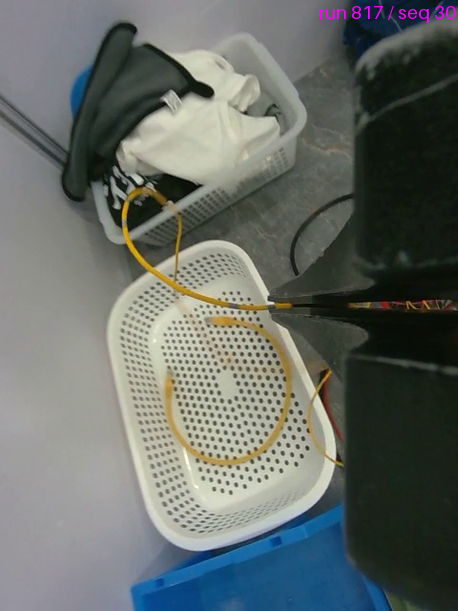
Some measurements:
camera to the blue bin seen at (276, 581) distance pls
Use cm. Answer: 43.4
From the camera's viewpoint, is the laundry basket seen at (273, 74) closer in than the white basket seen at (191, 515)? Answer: no
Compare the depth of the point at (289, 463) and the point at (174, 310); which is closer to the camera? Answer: point at (289, 463)
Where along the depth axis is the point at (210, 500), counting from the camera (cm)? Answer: 48.7
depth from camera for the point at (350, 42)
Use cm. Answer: 60.6
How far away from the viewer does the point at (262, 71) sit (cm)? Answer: 58.2
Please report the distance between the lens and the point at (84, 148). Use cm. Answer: 57.2
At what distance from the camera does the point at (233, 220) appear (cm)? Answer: 62.6
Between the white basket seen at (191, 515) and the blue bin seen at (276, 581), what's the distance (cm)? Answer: 12.3
